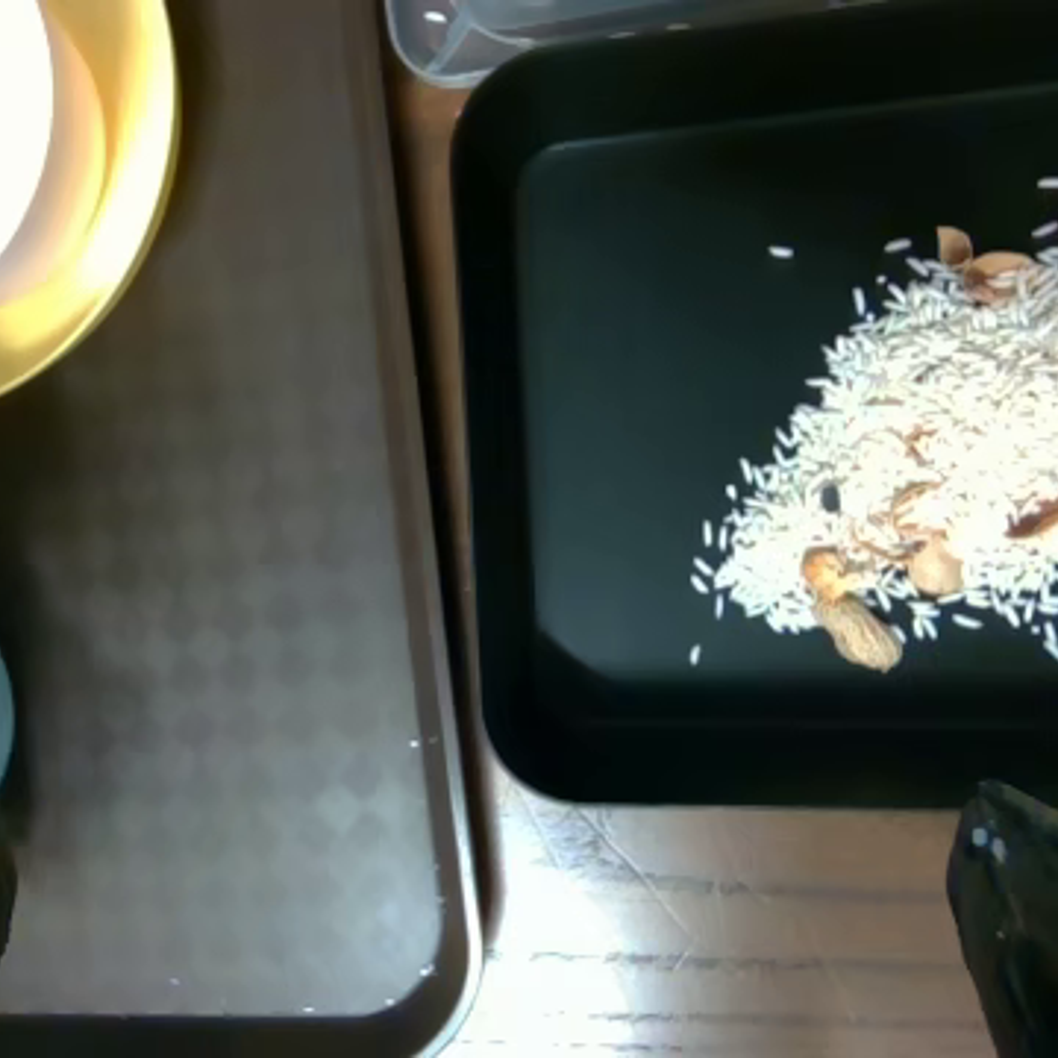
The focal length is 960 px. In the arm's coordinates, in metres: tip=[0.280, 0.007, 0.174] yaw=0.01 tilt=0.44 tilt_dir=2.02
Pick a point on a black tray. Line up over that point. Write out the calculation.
Black tray: pixel (844, 130)
Spot straight below the gripper: (591, 627)
Gap right in the image ≈ 0.066 m
Gap up in the image ≈ 0.135 m
Image right, in the arm's axes = (cos(yaw), sin(yaw)) = (cos(0.01), sin(0.01)) = (1.000, 0.010)
Image up, in the arm's axes = (-sin(yaw), cos(yaw)) = (-0.010, 1.000)
Move = gap right · image right + gap up · image up = 0.066 · (1.000, 0.010) + 0.135 · (-0.010, 1.000) = (0.065, 0.136) m
Goal = tip + move = (0.280, 0.007) + (0.065, 0.136) = (0.345, 0.143) m
Distance to move = √(0.065² + 0.136²) = 0.151 m
Already lined up (within 0.02 m)? 0.151 ≥ 0.02, so no
